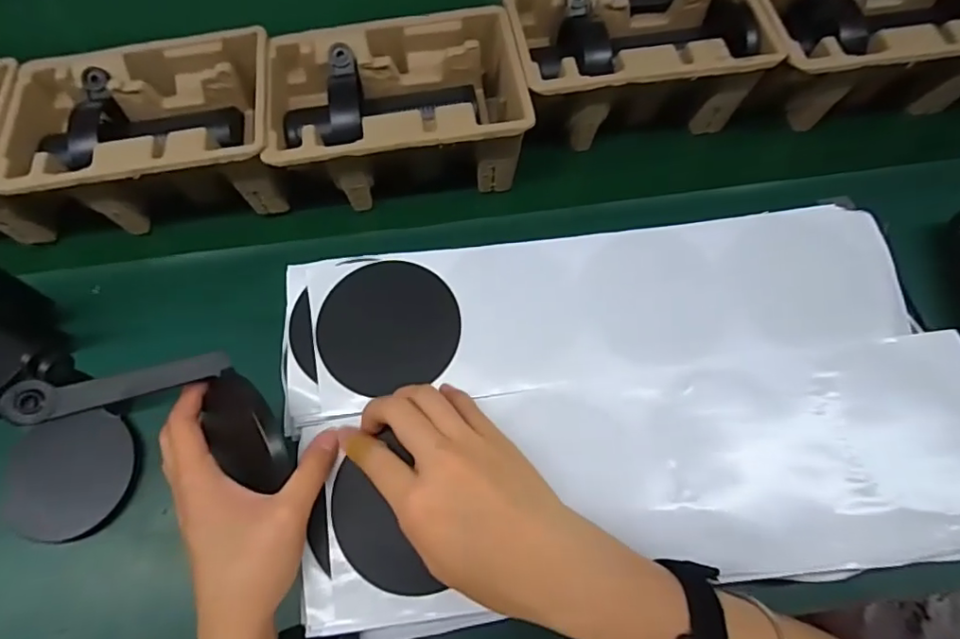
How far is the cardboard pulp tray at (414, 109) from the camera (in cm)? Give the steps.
Endpoints: (267, 111), (535, 112)
Physical size ≈ 25.1 cm
Size in the image = √((535 - 267)² + (112 - 111)²) = 268 px
Focal length ≈ 570 px
Distance = focal length × physical size / size in the image = 570 × 25.1 / 268 = 53.4 cm
